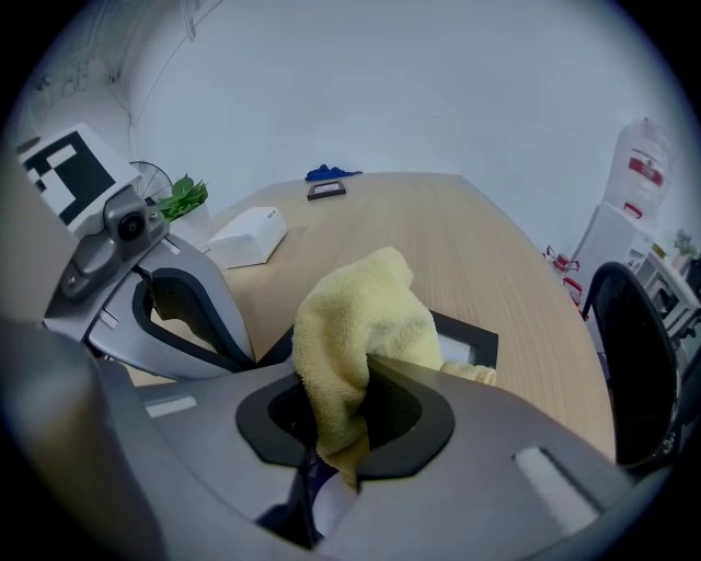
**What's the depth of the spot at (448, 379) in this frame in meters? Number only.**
0.062

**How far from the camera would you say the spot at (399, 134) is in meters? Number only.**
0.546

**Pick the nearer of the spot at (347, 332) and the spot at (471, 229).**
spot at (347, 332)

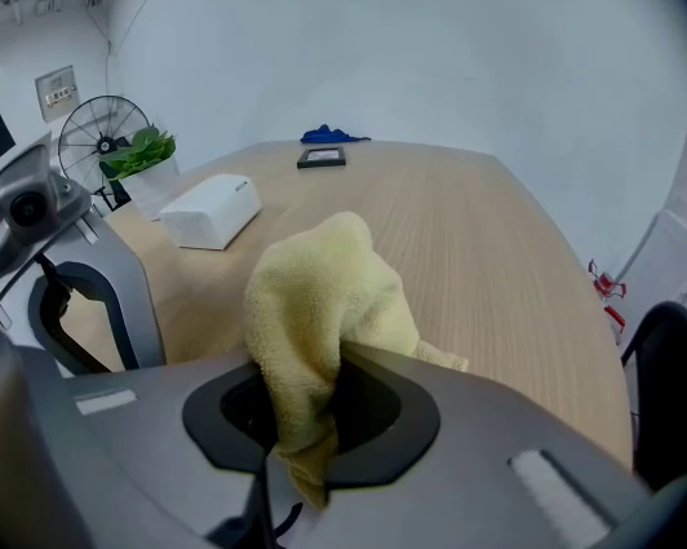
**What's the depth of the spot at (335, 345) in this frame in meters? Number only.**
0.084

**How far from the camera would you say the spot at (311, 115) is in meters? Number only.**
0.615

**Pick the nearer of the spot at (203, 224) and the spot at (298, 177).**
spot at (203, 224)

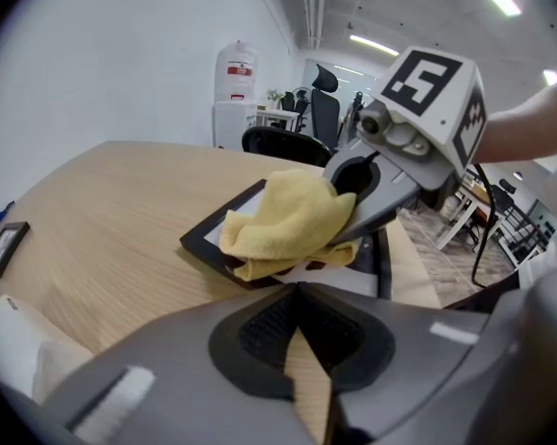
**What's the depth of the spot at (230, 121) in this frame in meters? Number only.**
1.057

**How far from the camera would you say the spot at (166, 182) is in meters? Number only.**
0.226

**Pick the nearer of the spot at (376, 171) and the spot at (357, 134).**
spot at (376, 171)

